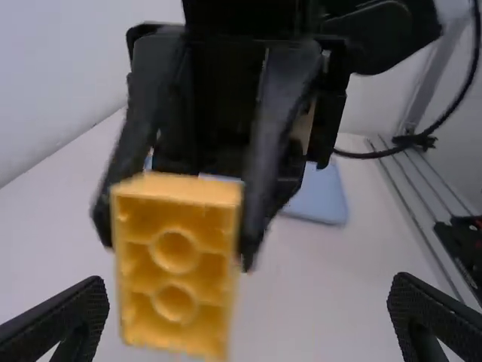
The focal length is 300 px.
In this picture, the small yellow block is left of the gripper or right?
Left.

